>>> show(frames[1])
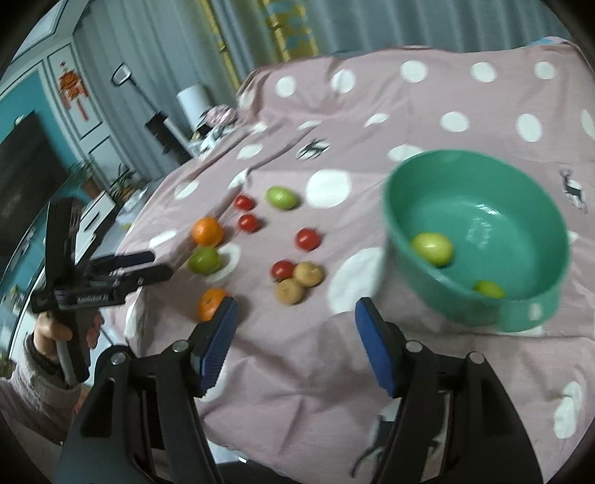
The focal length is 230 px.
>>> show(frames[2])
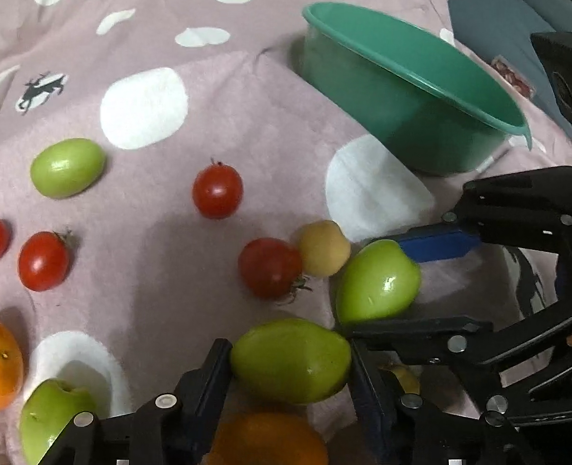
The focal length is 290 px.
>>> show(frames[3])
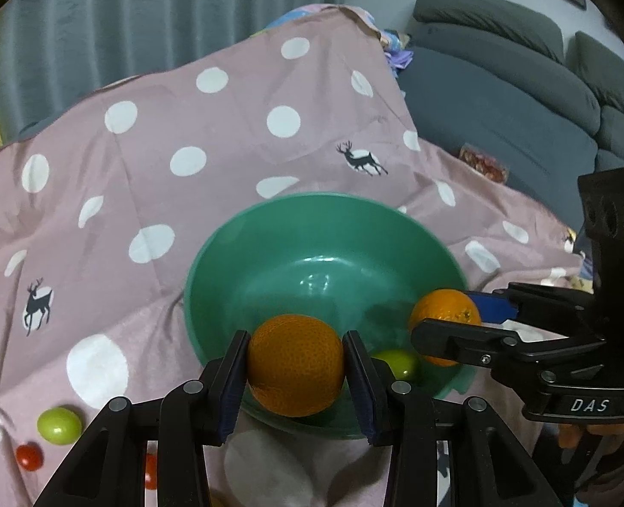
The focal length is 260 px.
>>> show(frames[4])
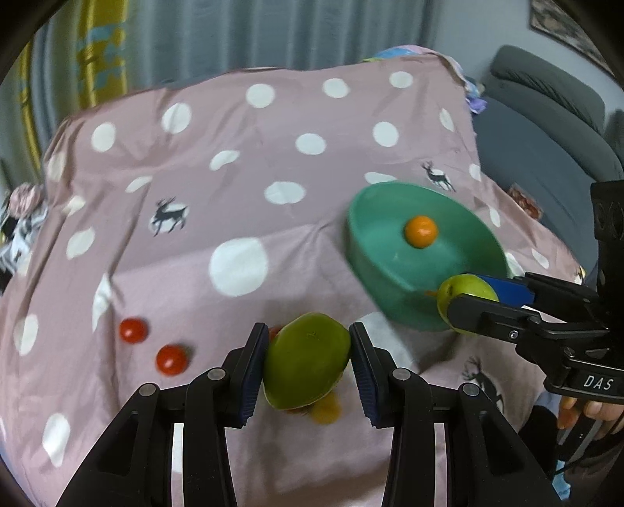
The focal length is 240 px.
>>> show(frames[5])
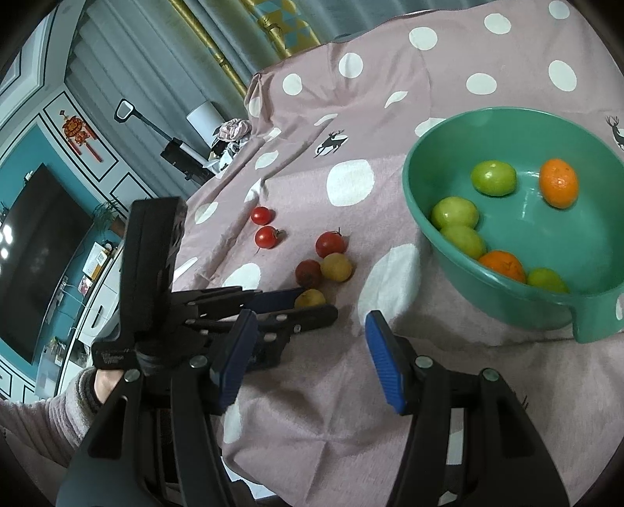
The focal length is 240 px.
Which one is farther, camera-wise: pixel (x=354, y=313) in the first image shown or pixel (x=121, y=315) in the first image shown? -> Pixel (x=121, y=315) in the first image shown
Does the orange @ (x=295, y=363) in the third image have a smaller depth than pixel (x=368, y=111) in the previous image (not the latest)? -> Yes
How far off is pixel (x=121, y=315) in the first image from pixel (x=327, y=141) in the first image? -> 55.2 cm
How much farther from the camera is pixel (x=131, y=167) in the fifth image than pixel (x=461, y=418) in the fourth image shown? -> 179.9 cm
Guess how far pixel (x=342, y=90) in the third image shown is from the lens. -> 47.0 cm
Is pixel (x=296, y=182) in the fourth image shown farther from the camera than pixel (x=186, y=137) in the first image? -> No
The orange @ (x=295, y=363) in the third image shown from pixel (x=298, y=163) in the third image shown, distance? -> 41.6 cm
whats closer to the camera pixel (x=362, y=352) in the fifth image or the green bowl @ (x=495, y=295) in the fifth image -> The green bowl @ (x=495, y=295) in the fifth image
